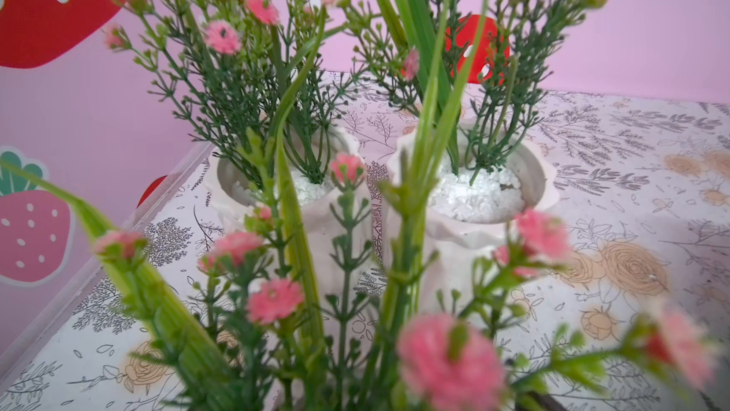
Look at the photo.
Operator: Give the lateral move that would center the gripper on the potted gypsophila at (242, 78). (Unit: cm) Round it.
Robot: 6 centimeters left
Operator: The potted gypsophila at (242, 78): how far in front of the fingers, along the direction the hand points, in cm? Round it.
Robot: 8 centimeters
